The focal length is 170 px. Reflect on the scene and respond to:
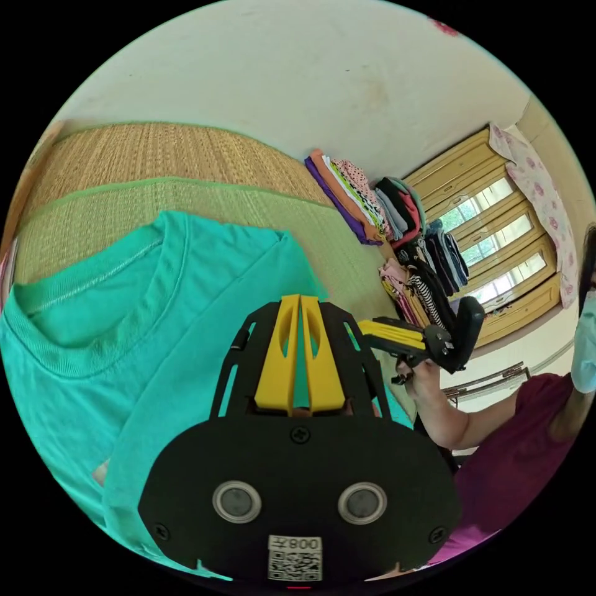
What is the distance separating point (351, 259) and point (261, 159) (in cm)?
50.2

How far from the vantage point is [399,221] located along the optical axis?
1.272 m

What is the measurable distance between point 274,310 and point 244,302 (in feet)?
0.496

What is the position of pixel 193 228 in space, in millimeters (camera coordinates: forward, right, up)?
(215, -159, 112)

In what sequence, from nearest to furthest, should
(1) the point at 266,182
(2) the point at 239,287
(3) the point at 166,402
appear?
(3) the point at 166,402
(2) the point at 239,287
(1) the point at 266,182

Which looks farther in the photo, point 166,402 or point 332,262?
point 332,262

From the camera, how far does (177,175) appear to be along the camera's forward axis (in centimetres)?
24.2

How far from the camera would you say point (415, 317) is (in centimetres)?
67.9

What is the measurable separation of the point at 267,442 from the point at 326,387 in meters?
0.033

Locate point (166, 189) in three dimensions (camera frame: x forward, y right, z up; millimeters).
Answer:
(217, -244, 207)

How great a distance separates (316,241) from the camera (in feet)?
1.627

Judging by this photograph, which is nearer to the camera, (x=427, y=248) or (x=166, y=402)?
(x=166, y=402)

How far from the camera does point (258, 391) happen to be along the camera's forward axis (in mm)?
65

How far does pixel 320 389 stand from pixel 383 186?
175.7 centimetres

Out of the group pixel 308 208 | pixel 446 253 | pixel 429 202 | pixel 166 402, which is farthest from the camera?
pixel 429 202

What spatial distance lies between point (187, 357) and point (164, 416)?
72 millimetres

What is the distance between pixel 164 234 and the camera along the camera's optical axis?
0.632 feet

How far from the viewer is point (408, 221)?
1239 mm

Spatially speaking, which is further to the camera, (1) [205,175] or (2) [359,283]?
(2) [359,283]

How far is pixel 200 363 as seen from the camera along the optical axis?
0.570 feet

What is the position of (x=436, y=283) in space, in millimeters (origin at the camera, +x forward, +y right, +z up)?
(631, 605, 90)

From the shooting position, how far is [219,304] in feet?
0.710

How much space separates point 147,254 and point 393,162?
1.864m
